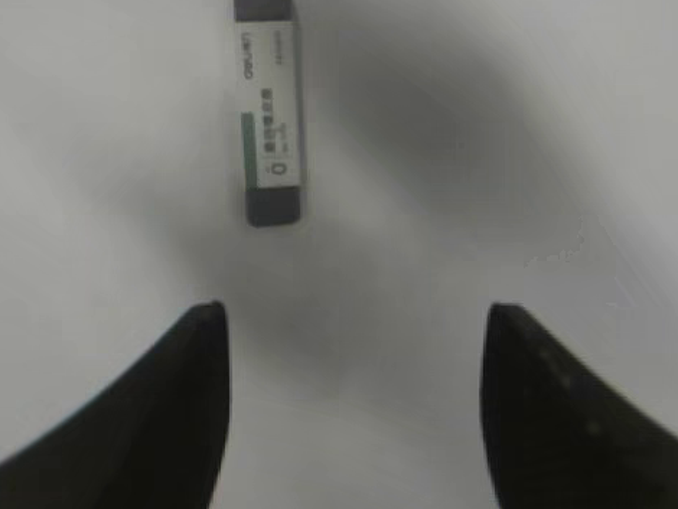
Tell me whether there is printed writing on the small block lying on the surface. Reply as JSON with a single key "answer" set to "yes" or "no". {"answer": "yes"}
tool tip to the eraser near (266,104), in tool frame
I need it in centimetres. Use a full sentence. I can touch the eraser near (266,104) with my fingertips by moving 2.6 cm left, 1.9 cm up and 9.5 cm forward.
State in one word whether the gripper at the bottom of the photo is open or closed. Open
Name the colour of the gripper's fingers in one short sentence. The gripper's fingers are black.
